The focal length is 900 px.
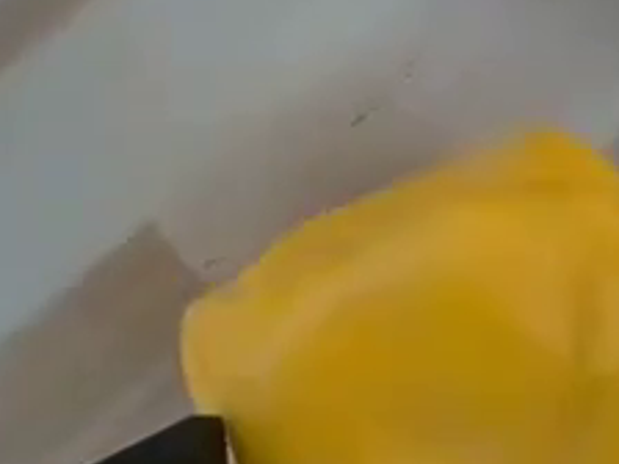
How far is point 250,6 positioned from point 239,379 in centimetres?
7.7

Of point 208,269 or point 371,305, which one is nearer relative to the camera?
point 371,305

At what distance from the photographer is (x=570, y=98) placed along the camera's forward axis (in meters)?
0.170

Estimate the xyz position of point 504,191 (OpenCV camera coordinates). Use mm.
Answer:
(24, -5, 108)

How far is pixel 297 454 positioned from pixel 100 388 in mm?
65

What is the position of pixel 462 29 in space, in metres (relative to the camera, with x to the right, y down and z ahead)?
(0.029, -0.037, 0.167)

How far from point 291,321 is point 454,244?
21mm

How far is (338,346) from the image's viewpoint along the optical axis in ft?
0.346

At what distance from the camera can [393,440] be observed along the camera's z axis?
104mm

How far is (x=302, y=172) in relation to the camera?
0.542 ft

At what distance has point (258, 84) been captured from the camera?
0.164m

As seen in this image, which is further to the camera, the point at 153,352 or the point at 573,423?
the point at 153,352

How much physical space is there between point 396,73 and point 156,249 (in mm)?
53

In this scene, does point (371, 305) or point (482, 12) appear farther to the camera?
point (482, 12)

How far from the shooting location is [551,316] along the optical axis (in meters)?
0.104

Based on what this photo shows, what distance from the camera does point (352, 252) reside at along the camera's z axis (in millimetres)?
107

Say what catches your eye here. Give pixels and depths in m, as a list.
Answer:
- yellow fruit (465, 423): 0.104 m

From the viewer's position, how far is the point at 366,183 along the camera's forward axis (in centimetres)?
16.7
